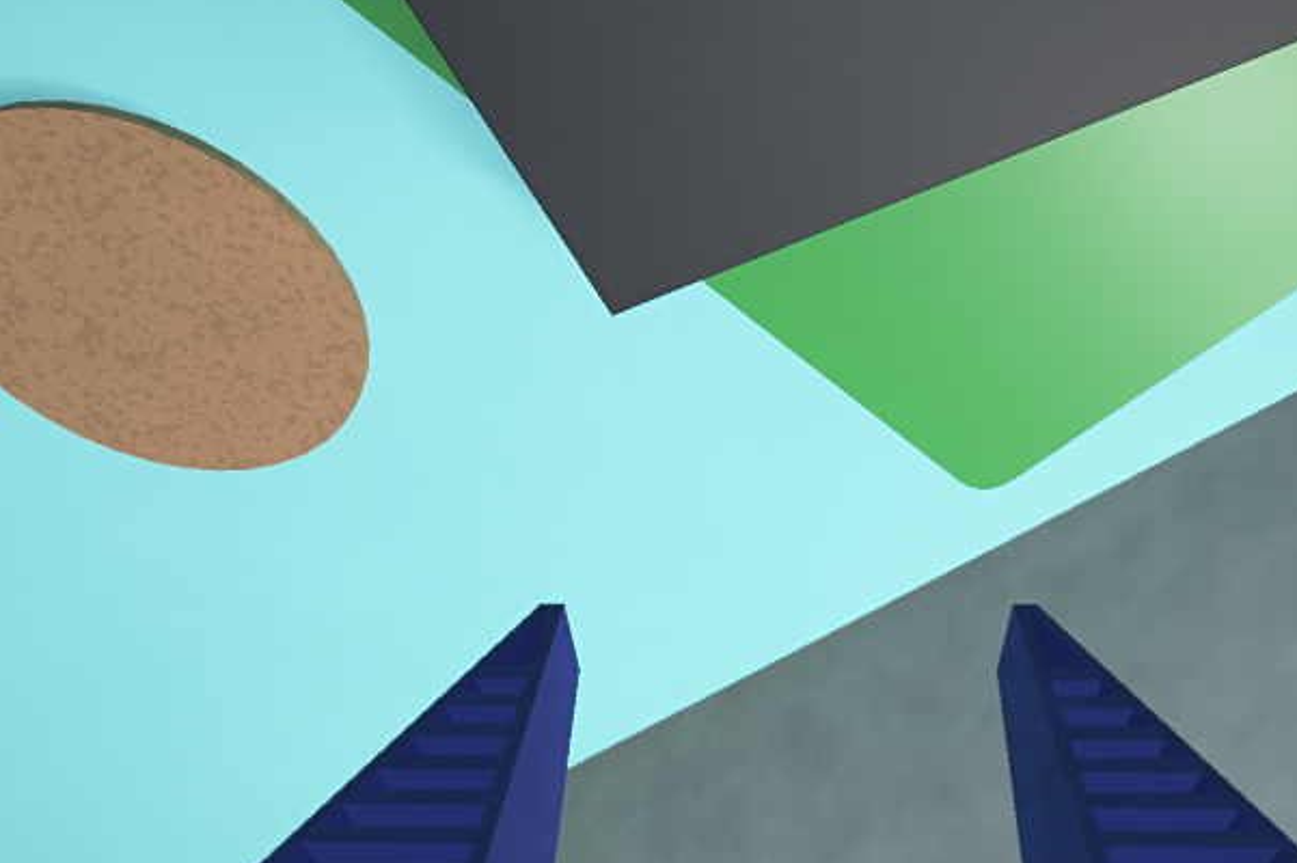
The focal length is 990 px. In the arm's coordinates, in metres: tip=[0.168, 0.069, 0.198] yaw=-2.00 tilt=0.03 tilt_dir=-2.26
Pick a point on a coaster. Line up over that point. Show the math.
Coaster: at (134, 285)
Spot straight below the gripper: (770, 205)
Error right in the picture ≈ -0.151 m
Error up in the picture ≈ -0.015 m
Picture right, in the arm's axes = (cos(yaw), sin(yaw)) = (cos(-2.00), sin(-2.00)) = (-0.416, -0.909)
Picture up, in the arm's axes = (-sin(yaw), cos(yaw)) = (0.909, -0.416)
Move = error right × picture right + error up × picture up = -0.151 × (-0.416, -0.909) + (-0.015) × (0.909, -0.416) = (0.049, 0.143) m
Goal = tip + move = (0.168, 0.069) + (0.049, 0.143) = (0.217, 0.212) m
Distance to move = √(0.049² + 0.143²) = 0.151 m
Lined up to begin with (within 0.02 m)? 0.151 ≥ 0.02, so no
